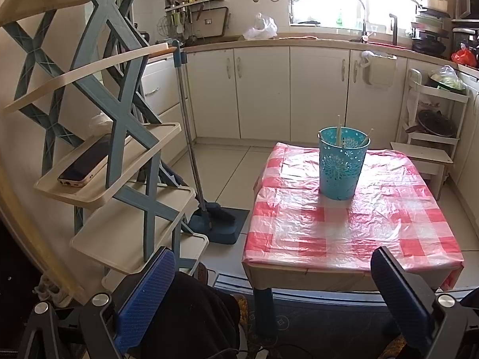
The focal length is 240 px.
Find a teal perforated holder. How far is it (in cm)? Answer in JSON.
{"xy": [342, 163], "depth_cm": 55.8}
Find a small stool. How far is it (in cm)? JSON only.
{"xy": [423, 159], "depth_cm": 114.6}
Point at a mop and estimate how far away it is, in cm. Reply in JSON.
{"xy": [214, 216], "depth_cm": 107.3}
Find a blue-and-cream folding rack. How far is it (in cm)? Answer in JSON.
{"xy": [115, 145], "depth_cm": 28.4}
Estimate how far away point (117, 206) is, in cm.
50.6
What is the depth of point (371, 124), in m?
1.510
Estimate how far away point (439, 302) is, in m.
0.061
